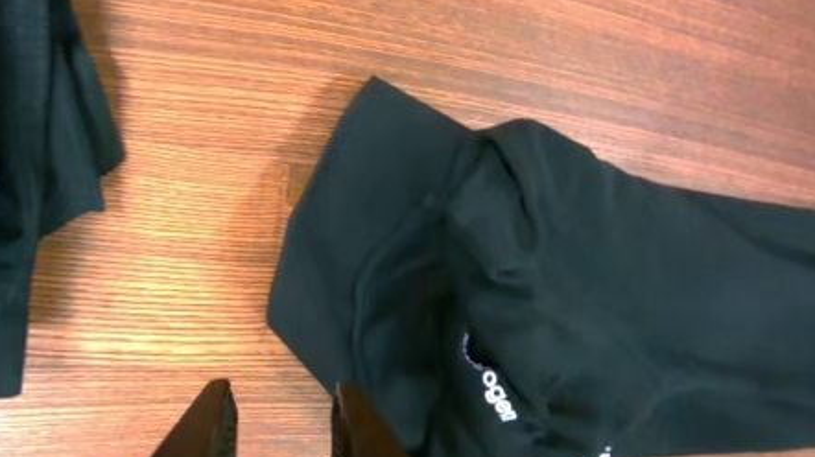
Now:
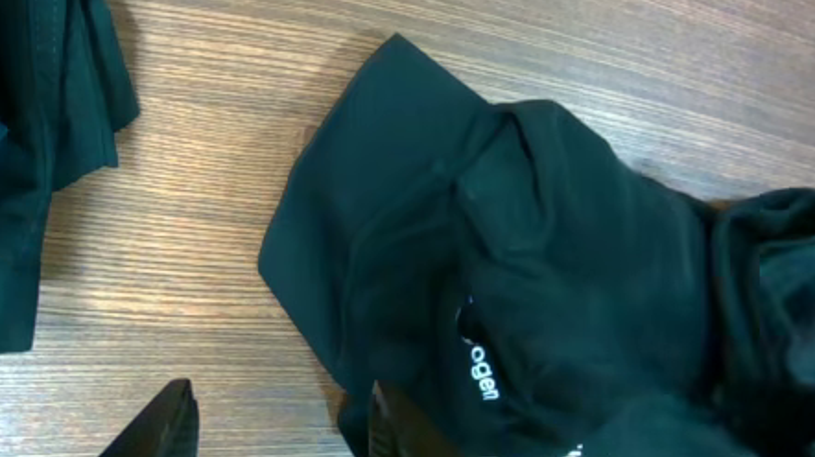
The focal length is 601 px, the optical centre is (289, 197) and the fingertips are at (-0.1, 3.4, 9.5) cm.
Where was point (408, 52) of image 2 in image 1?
[391, 91]
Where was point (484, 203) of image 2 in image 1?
[474, 228]
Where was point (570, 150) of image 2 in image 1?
[554, 166]
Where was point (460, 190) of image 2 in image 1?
[450, 218]
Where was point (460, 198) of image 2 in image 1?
[451, 226]
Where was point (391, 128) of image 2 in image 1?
[375, 164]
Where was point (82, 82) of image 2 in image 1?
[66, 130]
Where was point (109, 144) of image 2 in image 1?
[95, 189]
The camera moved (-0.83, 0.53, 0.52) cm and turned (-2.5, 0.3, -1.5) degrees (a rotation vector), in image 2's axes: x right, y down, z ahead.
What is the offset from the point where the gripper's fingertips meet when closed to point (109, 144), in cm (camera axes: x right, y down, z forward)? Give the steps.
Match in image 1: (95, 189)
Lens distortion: small
Without the rotation = (95, 189) rotated by (2.5, -0.3, 1.5) degrees = (92, 158)
Disparity in x = 92 - 109 = -17 px
Pixels from centre = 92 - 289 = -197 px
Depth = (focal length × move right - pixels from centre × move ahead) / disparity = (601 × (-0.83) - (-197) × 0.52) / (-17) = (-498.83 - (-102.44)) / (-17) = -396.39 / (-17) = 23.3 cm
Right of the camera = (x - centre x) × depth / focal length = (109 - 289) × 23.3 / 601 = -7.0 cm
Down from the camera = (y - centre y) × depth / focal length = (144 - 197) × 23.3 / 601 = -2.1 cm
From the fingertips = (right, down, depth) - fingertips = (-7.0, -2.1, 23.3) - (-0.1, 3.4, 9.5) = (-6.9, -5.5, 13.8) cm
Between the fingers? no
